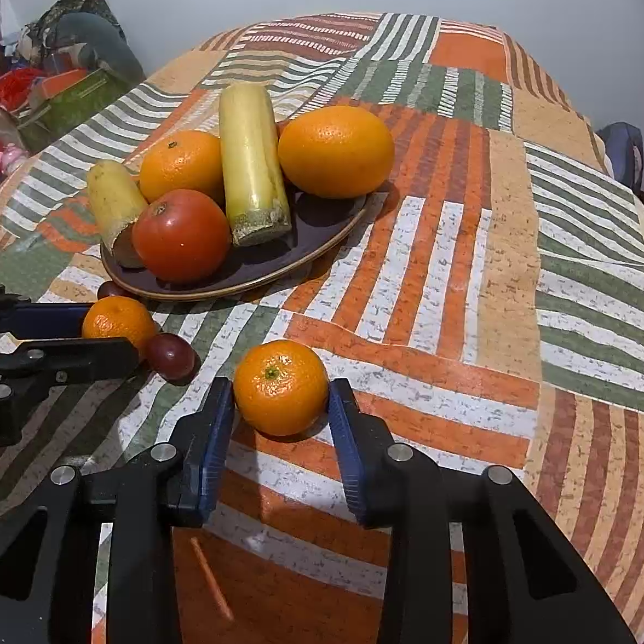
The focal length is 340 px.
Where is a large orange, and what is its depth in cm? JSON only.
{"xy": [334, 153], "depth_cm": 15.4}
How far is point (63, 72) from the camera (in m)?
1.003
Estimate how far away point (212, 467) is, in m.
0.078
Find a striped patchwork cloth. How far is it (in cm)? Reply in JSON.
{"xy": [495, 308], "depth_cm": 14.4}
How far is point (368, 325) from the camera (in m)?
0.146
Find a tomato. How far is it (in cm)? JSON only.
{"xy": [182, 239], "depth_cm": 15.2}
